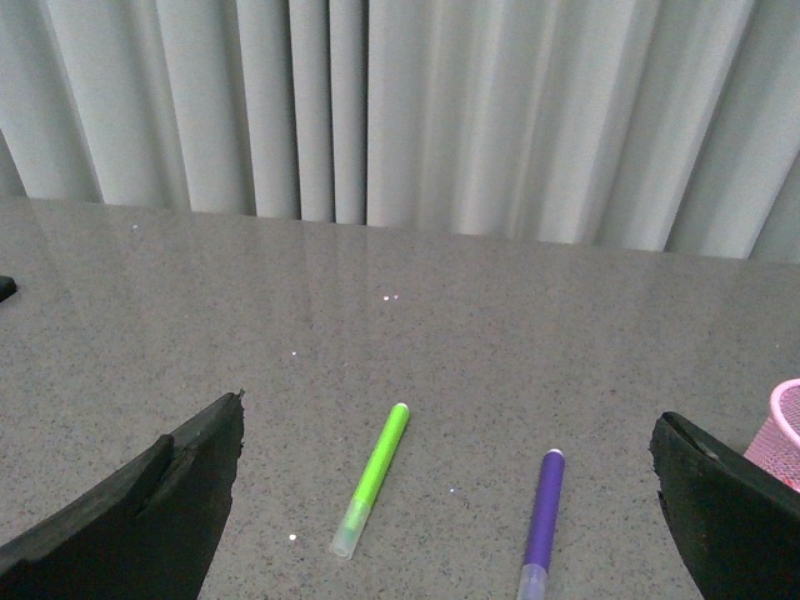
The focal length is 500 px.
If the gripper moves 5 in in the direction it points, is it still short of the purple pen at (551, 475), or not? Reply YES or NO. YES
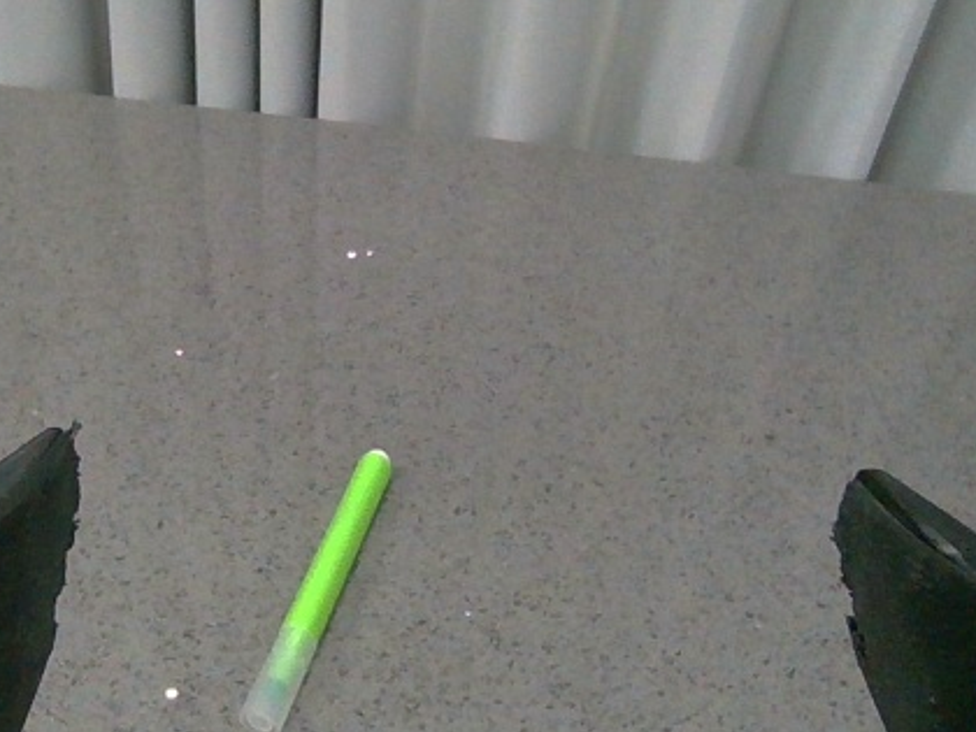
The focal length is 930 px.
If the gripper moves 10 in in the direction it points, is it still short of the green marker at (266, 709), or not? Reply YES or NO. NO
